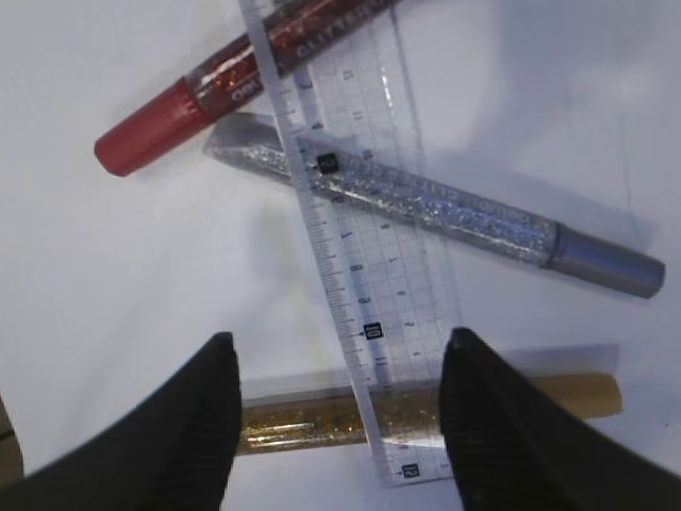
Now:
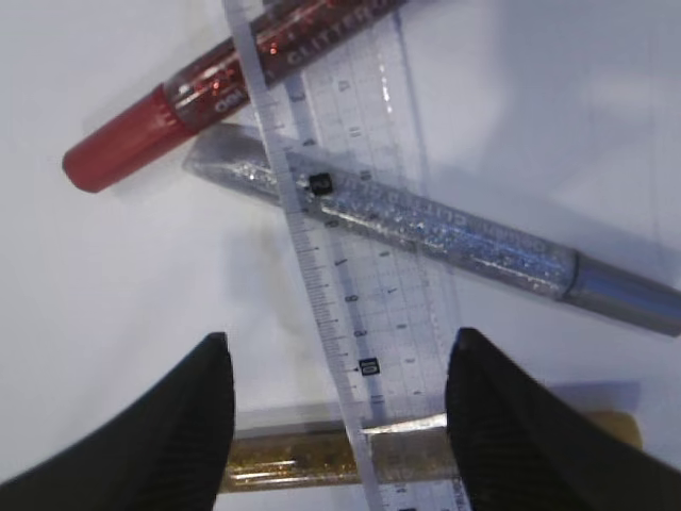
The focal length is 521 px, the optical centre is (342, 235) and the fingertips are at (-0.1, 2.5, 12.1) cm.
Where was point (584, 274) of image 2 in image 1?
[565, 242]
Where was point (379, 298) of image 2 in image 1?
[381, 267]
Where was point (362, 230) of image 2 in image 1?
[365, 205]
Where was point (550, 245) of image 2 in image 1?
[534, 217]
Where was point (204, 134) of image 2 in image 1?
[221, 122]
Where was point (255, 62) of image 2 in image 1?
[269, 55]
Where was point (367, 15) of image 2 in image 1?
[367, 12]
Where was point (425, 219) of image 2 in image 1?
[421, 195]
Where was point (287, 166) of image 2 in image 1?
[298, 148]
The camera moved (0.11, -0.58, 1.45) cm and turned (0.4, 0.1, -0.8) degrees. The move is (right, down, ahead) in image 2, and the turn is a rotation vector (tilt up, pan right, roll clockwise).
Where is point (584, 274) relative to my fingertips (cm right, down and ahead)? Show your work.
Same point in image 1: (565, 242)
Lens distortion: small
Corrected for the turn = (565, 242) rotated by (-0.4, -0.1, 0.8) degrees = (564, 249)
Shift in y = 249 - 274 = -25 px
Pixels from centre = 249 - 235 = 14 px
Depth = (focal length * move down - pixels from centre * move ahead) / shift = (521 * (-0.58) - 14 * 1.45) / (-25) = (-302.18 - 20.3) / (-25) = -322.48 / (-25) = 12.9 cm
Right of the camera = (x - centre x) * depth / focal length = (584 - 342) * 12.9 / 521 = 6.0 cm
Down from the camera = (y - centre y) * depth / focal length = (274 - 235) * 12.9 / 521 = 1.0 cm
From the fingertips = (right, down, depth) - fingertips = (6.0, 1.0, 12.9) - (-0.1, 2.5, 12.1) = (6.1, -1.5, 0.8) cm
Between the fingers? no
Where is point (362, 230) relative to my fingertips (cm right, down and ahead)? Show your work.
Same point in image 1: (365, 205)
Lens distortion: small
Corrected for the turn = (365, 205) rotated by (-0.4, -0.1, 0.8) degrees = (364, 209)
Shift in y = 209 - 230 = -21 px
Pixels from centre = 209 - 235 = -26 px
Depth = (focal length * move down - pixels from centre * move ahead) / shift = (521 * (-0.58) - (-26) * 1.45) / (-21) = (-302.18 - (-37.7)) / (-21) = -264.48 / (-21) = 12.6 cm
Right of the camera = (x - centre x) * depth / focal length = (362 - 342) * 12.6 / 521 = 0.5 cm
Down from the camera = (y - centre y) * depth / focal length = (230 - 235) * 12.6 / 521 = -0.1 cm
From the fingertips = (right, down, depth) - fingertips = (0.5, -0.1, 12.6) - (-0.1, 2.5, 12.1) = (0.6, -2.6, 0.5) cm
Between the fingers? no
